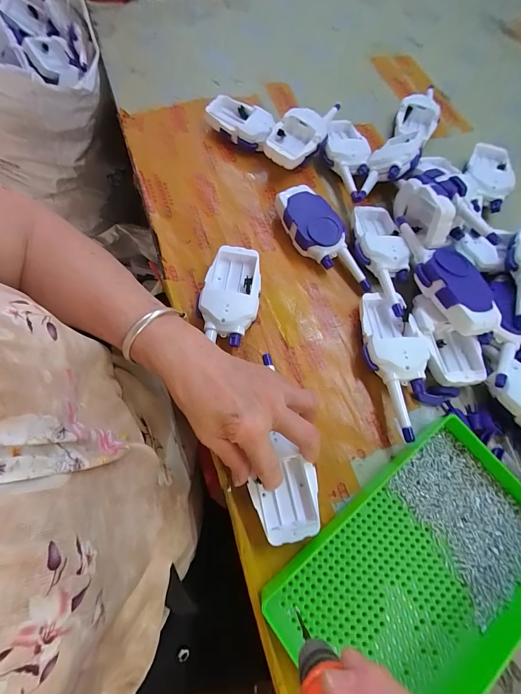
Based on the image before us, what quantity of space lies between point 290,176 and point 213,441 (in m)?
0.392

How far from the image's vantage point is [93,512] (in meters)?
0.205

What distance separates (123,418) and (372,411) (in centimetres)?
25.1

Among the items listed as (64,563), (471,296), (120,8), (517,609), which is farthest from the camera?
(120,8)

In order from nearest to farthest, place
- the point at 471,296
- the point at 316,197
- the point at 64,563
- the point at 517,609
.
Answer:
the point at 64,563
the point at 517,609
the point at 471,296
the point at 316,197

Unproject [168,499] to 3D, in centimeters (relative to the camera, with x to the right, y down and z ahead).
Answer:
(-8.8, 14.6, 29.3)

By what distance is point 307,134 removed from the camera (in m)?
0.433

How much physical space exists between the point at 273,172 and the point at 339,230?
0.153m

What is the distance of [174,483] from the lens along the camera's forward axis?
1.004 feet

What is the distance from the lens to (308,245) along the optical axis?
0.381m

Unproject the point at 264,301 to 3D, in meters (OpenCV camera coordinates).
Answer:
(0.005, -0.056, 0.374)

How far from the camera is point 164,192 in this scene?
424 millimetres

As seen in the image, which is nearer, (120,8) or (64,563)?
(64,563)

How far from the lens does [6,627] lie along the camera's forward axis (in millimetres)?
139

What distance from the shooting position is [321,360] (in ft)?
1.156

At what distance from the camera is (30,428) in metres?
0.178

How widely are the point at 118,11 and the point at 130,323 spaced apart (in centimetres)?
67.2

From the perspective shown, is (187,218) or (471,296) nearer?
(471,296)

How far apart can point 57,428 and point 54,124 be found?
22.63 inches

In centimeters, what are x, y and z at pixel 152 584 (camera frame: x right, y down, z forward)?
(-9.2, 20.1, 25.9)

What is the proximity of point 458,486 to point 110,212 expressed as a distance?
0.856 meters

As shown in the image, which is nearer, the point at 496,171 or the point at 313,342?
the point at 313,342

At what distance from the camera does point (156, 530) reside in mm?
253
